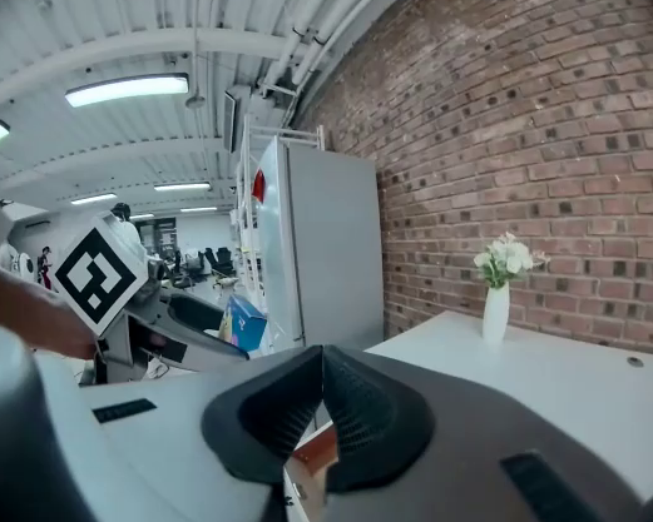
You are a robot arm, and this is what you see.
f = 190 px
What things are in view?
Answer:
In view are a vase of white flowers, a white table, a brick wall, a tall grey cabinet or fridge, an open drawer, a black-and-white square marker, ceiling lights and black gripper fingers.
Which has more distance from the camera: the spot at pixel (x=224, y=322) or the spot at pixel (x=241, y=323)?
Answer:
spot at pixel (x=224, y=322)
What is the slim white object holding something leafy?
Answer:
It is a white vase.
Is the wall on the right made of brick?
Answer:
Yes, the wall on the right is made of brick.
